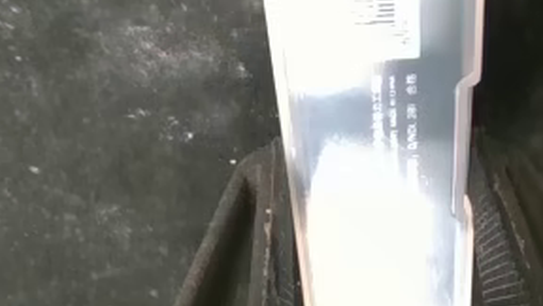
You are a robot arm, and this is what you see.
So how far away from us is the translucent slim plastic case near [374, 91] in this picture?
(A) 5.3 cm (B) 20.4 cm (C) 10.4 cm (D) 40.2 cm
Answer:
C
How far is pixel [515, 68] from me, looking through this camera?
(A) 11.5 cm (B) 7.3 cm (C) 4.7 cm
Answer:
A
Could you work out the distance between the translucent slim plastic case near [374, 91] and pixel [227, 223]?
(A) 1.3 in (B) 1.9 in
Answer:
A
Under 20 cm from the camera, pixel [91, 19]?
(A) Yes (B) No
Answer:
A
